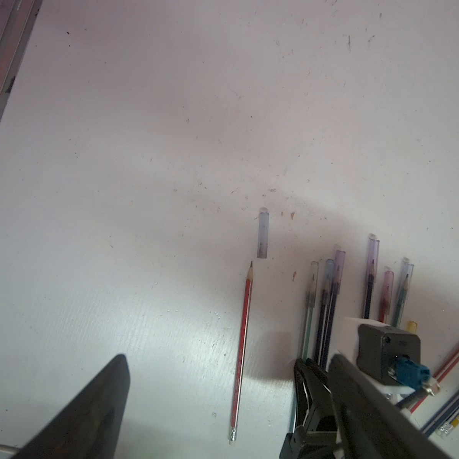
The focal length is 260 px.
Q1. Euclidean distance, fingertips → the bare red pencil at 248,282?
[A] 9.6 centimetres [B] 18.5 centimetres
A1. B

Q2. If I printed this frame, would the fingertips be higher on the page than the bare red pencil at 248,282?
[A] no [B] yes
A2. A

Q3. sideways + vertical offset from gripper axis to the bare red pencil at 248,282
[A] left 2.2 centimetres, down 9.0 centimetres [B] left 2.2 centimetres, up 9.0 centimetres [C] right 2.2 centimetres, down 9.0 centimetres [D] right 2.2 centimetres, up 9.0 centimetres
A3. C

